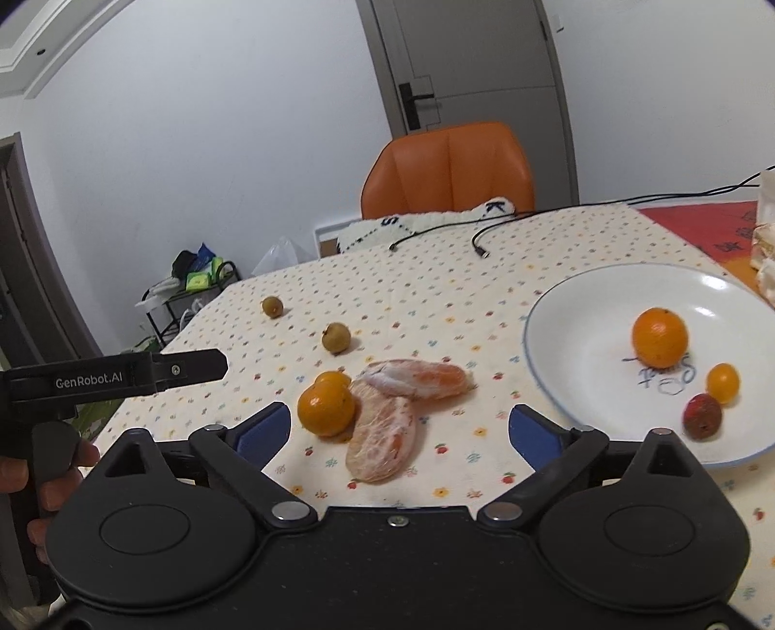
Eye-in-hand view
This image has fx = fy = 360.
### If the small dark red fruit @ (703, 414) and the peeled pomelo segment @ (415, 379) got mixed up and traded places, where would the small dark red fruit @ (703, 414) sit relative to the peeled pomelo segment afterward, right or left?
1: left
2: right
1

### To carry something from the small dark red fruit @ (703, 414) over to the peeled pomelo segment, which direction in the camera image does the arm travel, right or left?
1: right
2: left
2

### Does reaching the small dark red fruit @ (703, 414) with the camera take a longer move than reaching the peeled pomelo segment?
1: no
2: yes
1

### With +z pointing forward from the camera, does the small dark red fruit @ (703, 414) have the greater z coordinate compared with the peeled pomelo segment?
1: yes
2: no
2

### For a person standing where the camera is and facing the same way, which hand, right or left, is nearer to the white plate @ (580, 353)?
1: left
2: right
2

